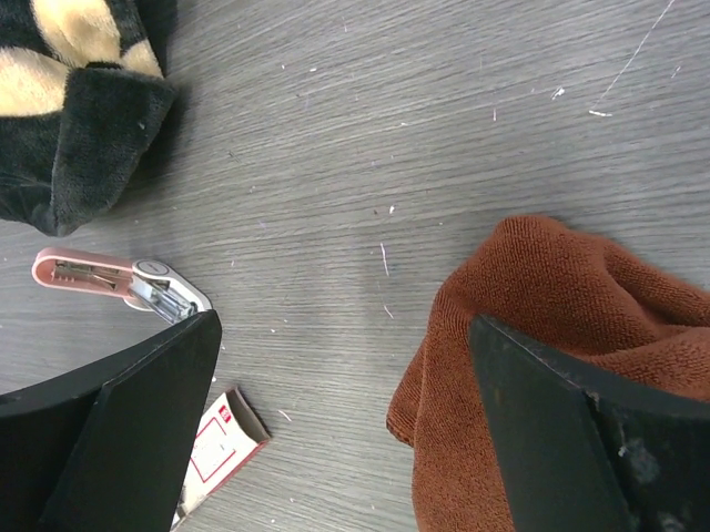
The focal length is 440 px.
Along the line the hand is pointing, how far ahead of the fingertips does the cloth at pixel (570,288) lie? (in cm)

I'd say 0.6 cm.

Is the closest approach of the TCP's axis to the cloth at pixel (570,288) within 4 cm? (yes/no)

No

